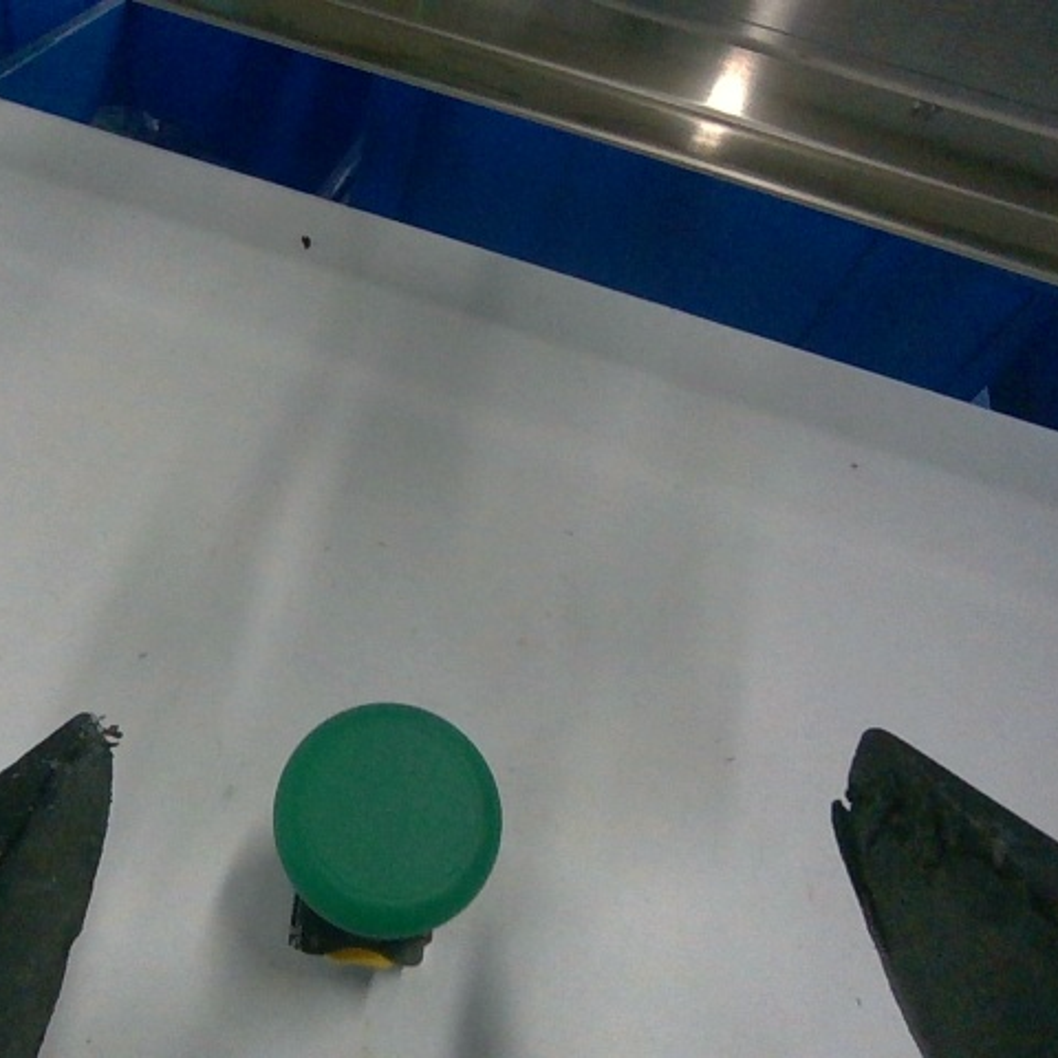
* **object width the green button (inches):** 1.4
